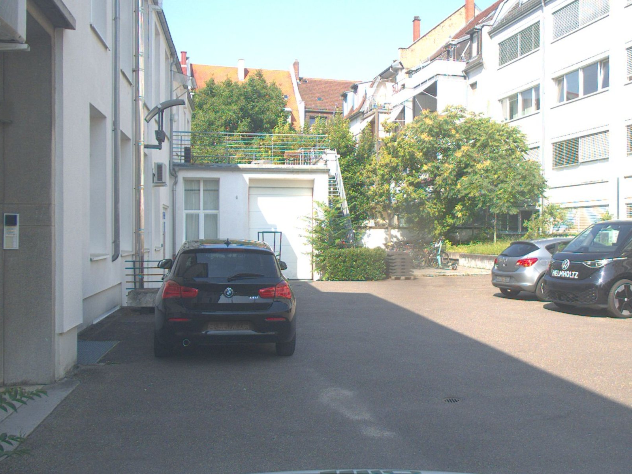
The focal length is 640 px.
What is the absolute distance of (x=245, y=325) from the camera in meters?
7.50

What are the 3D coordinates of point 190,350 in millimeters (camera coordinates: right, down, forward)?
(-1513, 1302, 7735)

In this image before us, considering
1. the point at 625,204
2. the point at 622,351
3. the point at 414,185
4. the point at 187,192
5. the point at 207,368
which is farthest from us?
the point at 414,185

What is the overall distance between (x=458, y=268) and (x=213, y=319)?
20.8 m

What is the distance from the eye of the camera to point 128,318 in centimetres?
1144

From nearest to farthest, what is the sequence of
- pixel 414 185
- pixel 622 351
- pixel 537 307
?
pixel 622 351
pixel 537 307
pixel 414 185

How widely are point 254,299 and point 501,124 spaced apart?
26783mm

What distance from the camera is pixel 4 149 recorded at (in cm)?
631

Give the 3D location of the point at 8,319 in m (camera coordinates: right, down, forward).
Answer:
(-2.98, 0.77, 6.29)

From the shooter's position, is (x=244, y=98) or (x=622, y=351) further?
(x=244, y=98)

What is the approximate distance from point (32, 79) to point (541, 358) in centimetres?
666

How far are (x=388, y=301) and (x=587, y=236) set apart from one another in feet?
15.0

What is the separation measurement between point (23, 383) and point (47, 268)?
3.56 ft

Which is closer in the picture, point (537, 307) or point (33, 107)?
point (33, 107)

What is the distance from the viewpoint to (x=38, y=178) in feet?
20.9

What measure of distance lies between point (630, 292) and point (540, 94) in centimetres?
2202

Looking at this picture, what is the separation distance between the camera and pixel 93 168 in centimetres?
1164

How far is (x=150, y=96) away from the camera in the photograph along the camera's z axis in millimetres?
17162

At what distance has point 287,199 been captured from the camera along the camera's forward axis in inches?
960

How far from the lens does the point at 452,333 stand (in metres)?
10.1

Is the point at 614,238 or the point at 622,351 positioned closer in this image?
the point at 622,351

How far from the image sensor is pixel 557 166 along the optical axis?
3120cm

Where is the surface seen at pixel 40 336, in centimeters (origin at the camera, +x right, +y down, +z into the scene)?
(-272, 94, 640)
